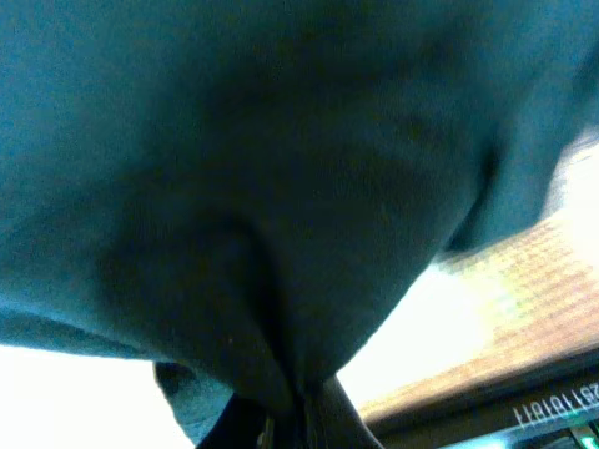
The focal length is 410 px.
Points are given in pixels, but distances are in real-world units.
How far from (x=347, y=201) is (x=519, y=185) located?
0.190ft

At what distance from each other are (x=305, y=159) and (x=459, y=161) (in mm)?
51

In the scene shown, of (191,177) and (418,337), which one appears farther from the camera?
(418,337)

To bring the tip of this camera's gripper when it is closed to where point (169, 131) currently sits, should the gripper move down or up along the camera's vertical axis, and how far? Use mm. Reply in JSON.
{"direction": "up", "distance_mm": 65}

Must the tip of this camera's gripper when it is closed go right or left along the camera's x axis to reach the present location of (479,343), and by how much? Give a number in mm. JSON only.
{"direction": "right", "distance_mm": 77}

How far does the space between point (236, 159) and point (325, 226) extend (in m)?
0.037

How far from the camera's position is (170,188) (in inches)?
5.40

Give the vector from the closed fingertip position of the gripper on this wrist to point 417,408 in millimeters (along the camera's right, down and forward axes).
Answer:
(54, 46, 83)

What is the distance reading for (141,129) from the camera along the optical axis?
0.427ft

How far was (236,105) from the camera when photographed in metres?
0.129

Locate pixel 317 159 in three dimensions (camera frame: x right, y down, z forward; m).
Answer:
(0.006, -0.021, 0.131)

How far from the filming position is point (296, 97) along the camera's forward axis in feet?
0.423

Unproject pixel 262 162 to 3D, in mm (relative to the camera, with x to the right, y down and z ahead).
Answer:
(-12, -20, 133)

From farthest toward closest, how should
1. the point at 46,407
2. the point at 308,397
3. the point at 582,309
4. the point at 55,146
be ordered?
the point at 46,407, the point at 582,309, the point at 55,146, the point at 308,397

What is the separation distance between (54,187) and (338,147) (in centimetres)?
9.8

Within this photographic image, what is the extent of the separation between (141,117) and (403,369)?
145mm

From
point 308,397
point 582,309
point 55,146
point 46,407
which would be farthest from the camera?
point 46,407

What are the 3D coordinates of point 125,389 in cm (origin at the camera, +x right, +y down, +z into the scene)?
(-7.7, 7.4, 17.7)

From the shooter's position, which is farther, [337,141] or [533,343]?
[533,343]

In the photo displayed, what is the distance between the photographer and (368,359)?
0.173m

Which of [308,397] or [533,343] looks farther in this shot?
[533,343]

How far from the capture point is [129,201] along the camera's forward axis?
0.455ft

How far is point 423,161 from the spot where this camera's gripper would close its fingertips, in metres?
0.079

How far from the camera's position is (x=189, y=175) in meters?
0.136

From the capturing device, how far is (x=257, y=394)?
69 mm

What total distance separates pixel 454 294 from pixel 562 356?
57mm

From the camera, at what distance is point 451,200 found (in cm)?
13.6
